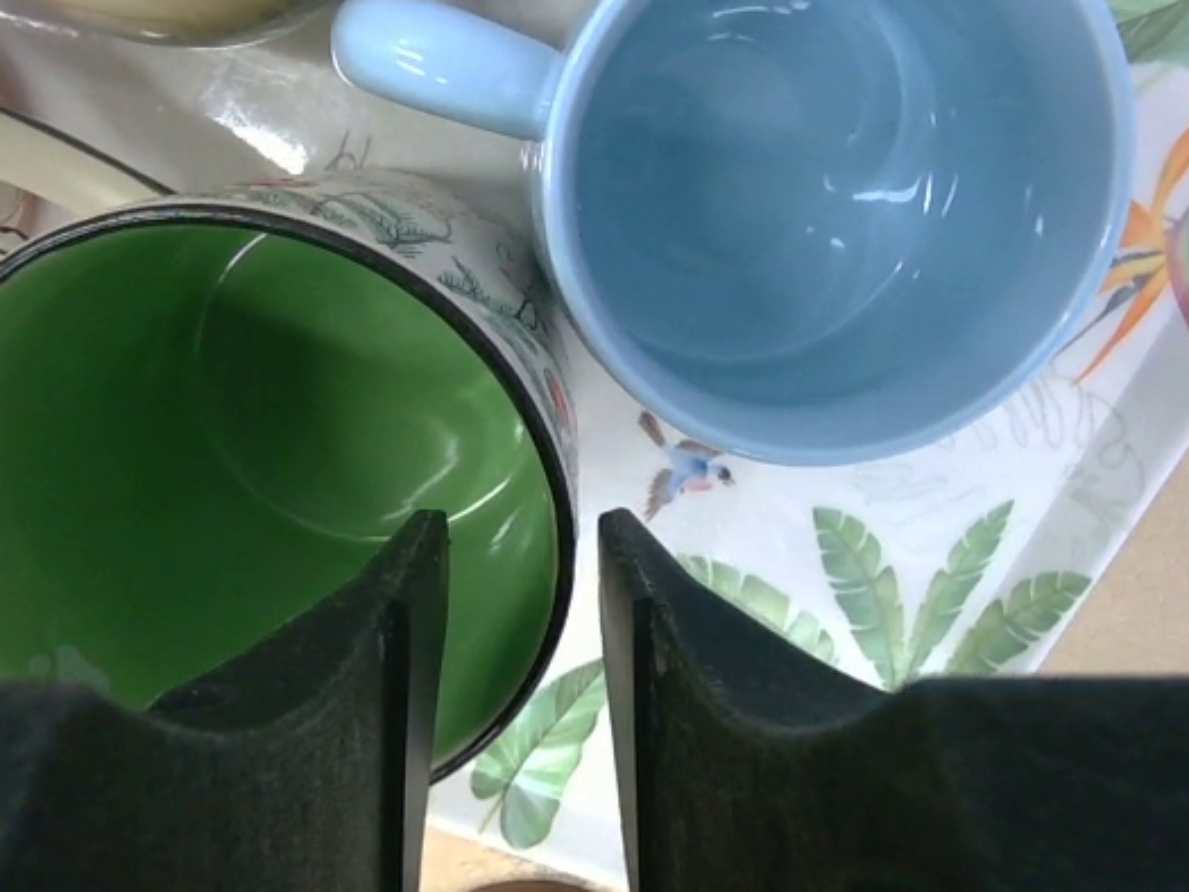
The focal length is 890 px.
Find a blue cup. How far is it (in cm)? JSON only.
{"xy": [834, 130], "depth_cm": 20.7}
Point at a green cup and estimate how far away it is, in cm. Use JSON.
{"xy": [180, 408], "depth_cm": 21.5}
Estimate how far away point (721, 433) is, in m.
0.15
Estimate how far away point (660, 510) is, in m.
0.25
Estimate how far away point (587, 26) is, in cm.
12.9
